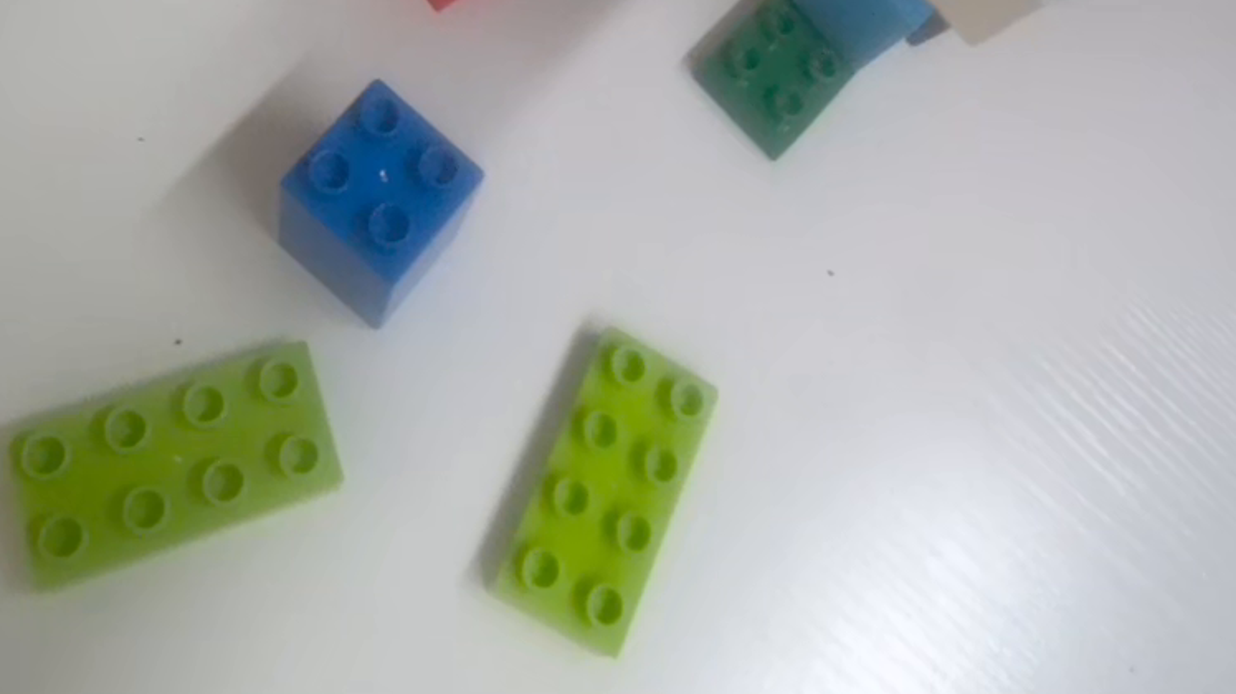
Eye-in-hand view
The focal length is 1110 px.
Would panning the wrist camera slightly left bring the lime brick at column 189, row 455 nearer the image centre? yes
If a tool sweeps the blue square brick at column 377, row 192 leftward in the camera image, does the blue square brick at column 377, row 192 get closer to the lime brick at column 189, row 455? yes
